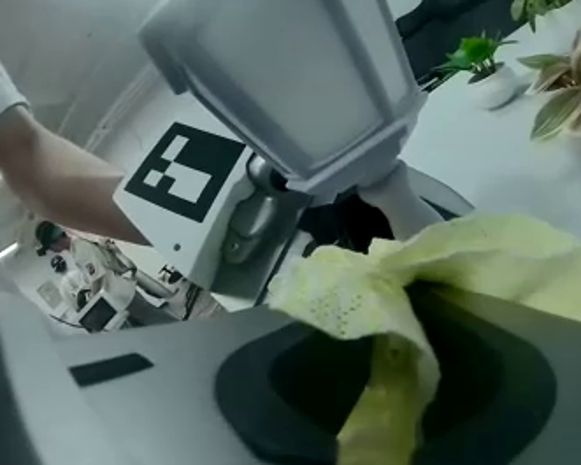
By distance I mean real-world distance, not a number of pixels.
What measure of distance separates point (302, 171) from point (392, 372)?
0.09m

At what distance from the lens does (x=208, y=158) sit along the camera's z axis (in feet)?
0.49

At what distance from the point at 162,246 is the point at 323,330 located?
0.09 meters

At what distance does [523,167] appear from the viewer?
0.472 feet

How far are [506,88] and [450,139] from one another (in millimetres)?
95

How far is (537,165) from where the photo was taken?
0.13m

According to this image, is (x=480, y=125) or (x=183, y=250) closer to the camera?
(x=183, y=250)

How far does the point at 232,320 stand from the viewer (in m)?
0.09

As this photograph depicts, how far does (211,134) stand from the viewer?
0.15 metres

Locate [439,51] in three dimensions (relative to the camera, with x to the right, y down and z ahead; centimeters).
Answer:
(55.3, -70.3, 75.6)

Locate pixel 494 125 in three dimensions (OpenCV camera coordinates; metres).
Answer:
(0.214, -0.106, 0.209)

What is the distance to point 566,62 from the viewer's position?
0.07 m

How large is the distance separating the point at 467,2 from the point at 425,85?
0.38 metres

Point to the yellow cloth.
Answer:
(436,267)

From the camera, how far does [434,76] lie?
82.1 cm

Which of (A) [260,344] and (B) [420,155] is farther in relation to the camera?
(B) [420,155]

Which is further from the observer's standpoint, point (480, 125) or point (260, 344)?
point (480, 125)

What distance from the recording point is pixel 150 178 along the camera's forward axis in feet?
0.48
